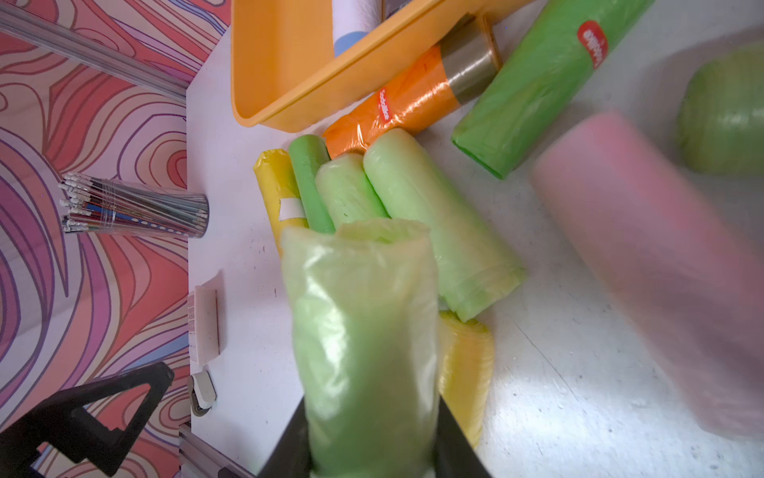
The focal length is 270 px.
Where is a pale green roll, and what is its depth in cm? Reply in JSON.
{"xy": [481, 273], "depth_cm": 15.7}
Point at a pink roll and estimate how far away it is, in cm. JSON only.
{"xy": [680, 271], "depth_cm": 11.0}
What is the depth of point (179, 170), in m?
0.65
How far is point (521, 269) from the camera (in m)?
0.16
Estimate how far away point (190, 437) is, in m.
0.53
